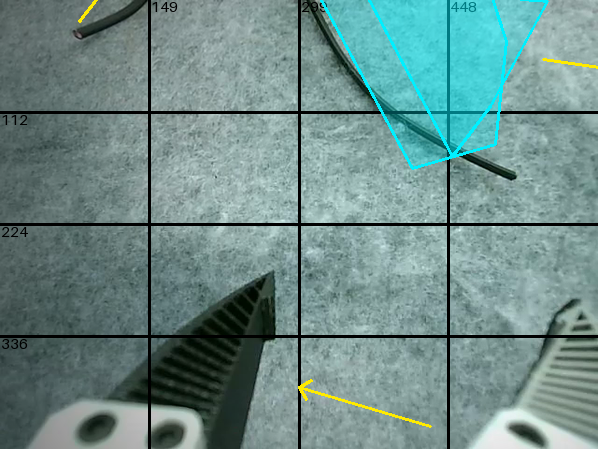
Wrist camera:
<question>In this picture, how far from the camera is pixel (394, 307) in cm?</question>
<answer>16.7cm.</answer>
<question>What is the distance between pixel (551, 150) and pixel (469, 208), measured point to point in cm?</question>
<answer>4.2cm.</answer>
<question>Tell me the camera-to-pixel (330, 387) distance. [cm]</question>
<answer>16.3cm.</answer>
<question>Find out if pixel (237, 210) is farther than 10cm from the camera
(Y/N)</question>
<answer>Y.</answer>
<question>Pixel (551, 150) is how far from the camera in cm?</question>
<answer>17.5cm.</answer>
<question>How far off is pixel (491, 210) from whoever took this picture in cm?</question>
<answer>17.2cm.</answer>
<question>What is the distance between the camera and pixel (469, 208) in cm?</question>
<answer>17.2cm.</answer>
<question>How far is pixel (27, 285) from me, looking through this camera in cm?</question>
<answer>18.2cm.</answer>
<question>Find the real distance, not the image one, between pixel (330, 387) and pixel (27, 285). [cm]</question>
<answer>13.5cm.</answer>
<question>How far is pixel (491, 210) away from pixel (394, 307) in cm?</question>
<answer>5.6cm.</answer>
